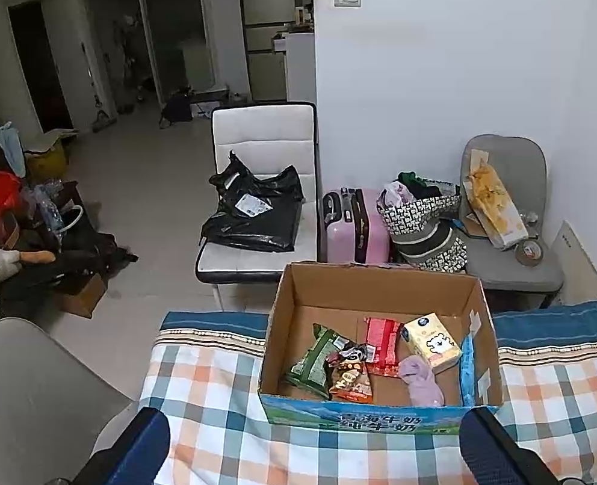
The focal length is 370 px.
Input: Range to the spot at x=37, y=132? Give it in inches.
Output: Maybe 119.7 inches.
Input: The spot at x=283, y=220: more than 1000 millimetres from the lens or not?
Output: yes
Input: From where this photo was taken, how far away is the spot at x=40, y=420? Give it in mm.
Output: Close to 610 millimetres.
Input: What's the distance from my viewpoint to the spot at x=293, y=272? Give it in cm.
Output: I'd say 64.2 centimetres.
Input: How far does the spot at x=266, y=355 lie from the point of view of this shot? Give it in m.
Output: It's roughly 0.502 metres from the lens.
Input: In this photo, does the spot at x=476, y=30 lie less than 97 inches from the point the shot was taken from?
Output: yes
